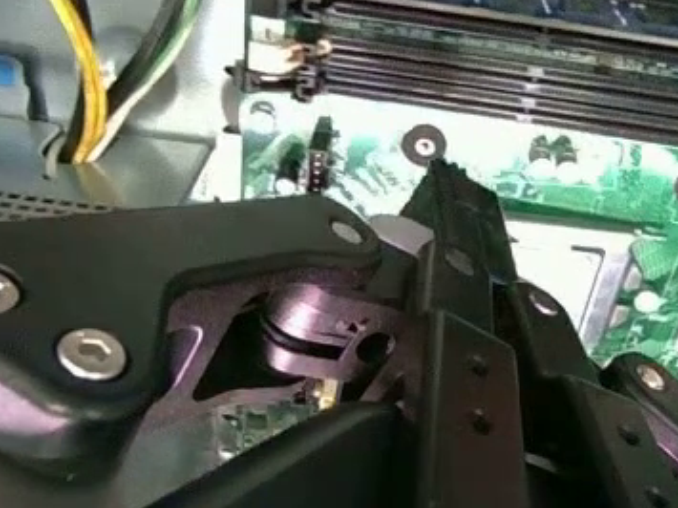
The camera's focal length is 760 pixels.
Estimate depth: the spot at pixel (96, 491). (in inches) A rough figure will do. Roughly 3 inches.
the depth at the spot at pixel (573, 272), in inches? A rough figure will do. Somewhere near 8 inches.
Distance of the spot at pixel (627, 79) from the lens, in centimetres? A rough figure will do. Its depth is about 18 centimetres.
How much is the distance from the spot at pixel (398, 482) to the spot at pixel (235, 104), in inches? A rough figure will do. Estimated: 6 inches.
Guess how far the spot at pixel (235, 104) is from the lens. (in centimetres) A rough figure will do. Its depth is about 21 centimetres.
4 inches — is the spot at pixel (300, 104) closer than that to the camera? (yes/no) No
